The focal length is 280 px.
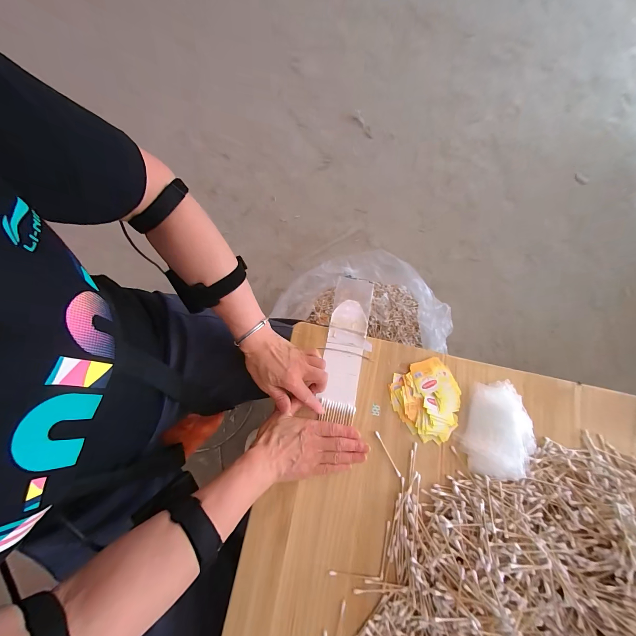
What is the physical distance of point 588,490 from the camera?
407 mm

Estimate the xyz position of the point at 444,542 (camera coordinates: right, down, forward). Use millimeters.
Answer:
(167, 297, 372)

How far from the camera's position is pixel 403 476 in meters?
0.415

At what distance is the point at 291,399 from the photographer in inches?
15.88

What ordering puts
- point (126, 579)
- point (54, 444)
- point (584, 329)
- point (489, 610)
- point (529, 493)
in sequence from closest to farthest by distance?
point (54, 444) < point (126, 579) < point (489, 610) < point (529, 493) < point (584, 329)

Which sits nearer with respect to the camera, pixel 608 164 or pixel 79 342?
pixel 79 342

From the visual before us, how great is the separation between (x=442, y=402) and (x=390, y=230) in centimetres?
86.3

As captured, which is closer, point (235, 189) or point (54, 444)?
point (54, 444)

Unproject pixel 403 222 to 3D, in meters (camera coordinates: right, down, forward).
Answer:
(0.356, -0.397, 1.166)

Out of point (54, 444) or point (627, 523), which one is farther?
point (627, 523)

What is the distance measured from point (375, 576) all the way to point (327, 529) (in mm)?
82

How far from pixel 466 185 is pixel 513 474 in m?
1.308

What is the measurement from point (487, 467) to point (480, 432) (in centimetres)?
4.7

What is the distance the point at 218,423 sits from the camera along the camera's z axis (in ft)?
1.574

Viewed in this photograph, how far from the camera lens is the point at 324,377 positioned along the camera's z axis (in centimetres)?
40.5

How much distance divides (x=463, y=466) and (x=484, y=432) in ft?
0.199

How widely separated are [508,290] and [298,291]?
84.4 centimetres

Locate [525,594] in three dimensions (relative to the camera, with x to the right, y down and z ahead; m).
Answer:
(0.260, 0.347, 0.351)

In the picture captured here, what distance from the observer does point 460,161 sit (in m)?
1.361

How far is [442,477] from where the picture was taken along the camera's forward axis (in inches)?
16.61

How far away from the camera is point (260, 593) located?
0.378 m

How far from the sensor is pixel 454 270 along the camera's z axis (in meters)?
1.101

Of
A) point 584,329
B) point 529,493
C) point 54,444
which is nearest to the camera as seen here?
point 54,444
